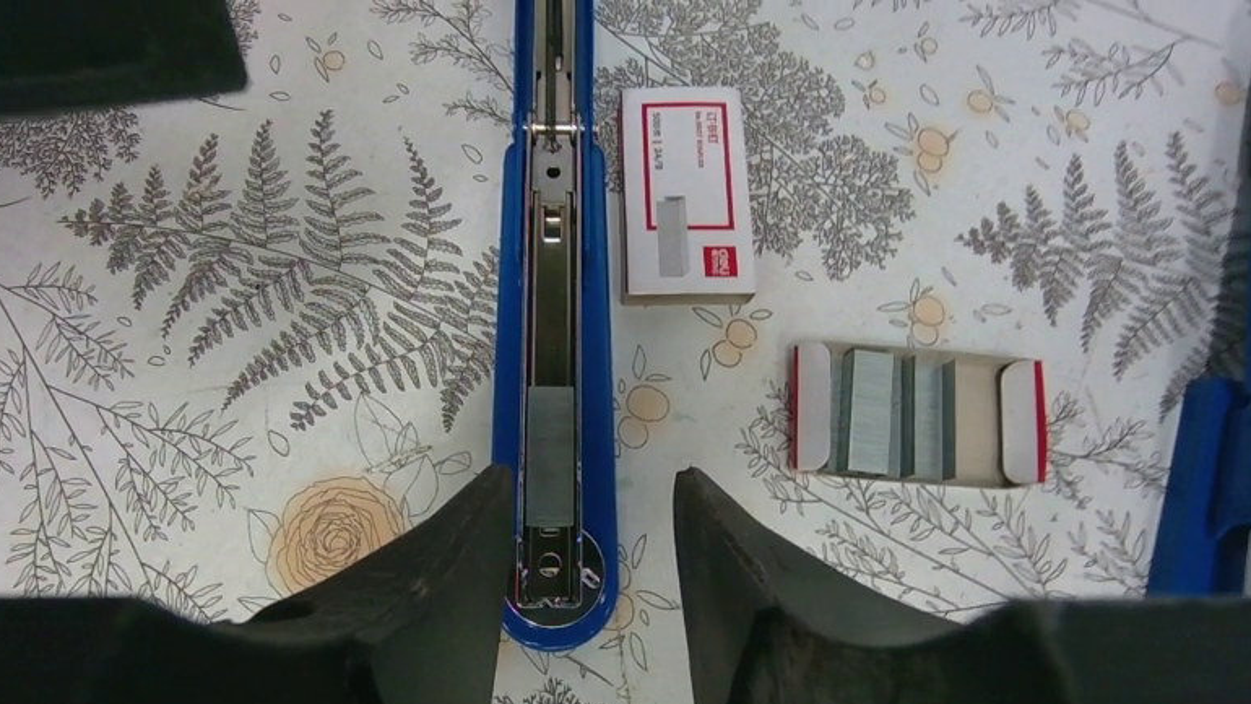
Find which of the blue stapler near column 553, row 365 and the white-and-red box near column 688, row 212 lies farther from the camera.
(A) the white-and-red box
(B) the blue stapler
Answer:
A
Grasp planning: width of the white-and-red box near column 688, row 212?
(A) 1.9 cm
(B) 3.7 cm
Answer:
B
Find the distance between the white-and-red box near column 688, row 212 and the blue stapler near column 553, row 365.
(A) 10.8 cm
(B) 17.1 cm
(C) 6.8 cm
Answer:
C
